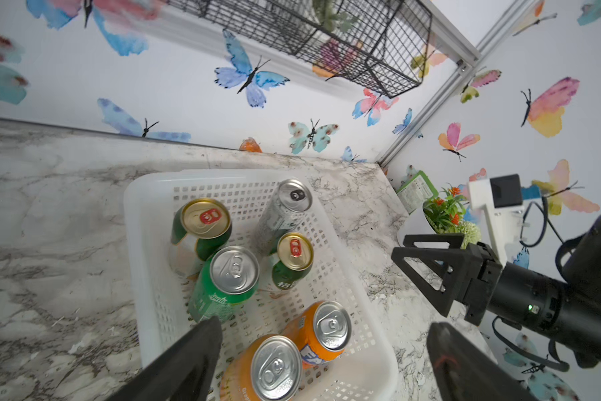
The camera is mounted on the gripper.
(1) Which object is more distant from the gripper's fingertips, the orange can at 319,331 or the silver can at 290,202?
Solution: silver can
(2) Tell me, which is closer to the gripper's fingertips: the white basket at 359,376 or the bright green can at 228,279?
Solution: bright green can
